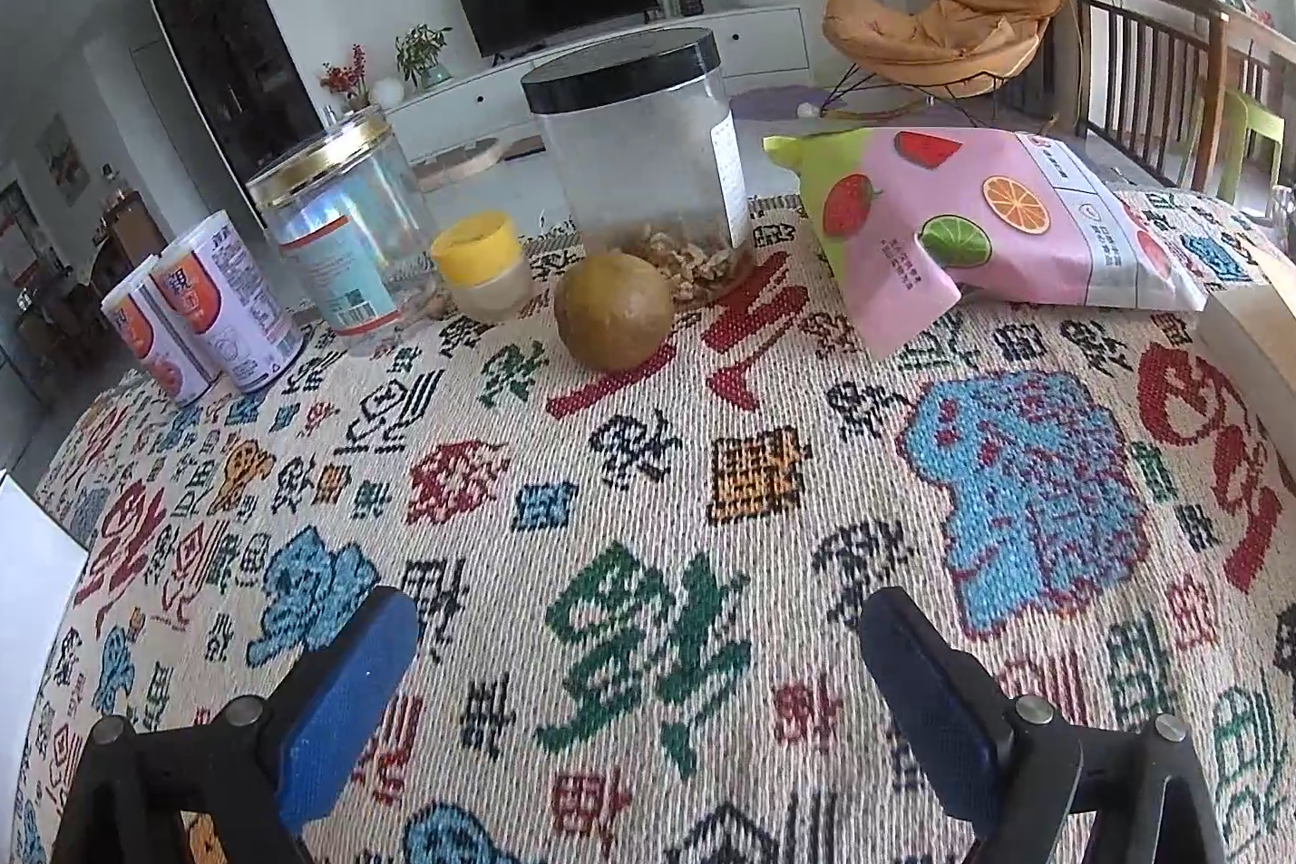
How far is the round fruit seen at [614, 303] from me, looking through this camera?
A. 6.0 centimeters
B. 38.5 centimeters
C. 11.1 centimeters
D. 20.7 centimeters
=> D.
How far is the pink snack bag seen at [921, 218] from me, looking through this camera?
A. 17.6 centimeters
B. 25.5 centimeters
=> A.
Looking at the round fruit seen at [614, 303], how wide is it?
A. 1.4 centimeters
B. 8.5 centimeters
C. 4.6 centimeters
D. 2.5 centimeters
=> C.
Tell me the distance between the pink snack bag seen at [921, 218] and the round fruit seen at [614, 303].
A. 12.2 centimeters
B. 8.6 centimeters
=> A.
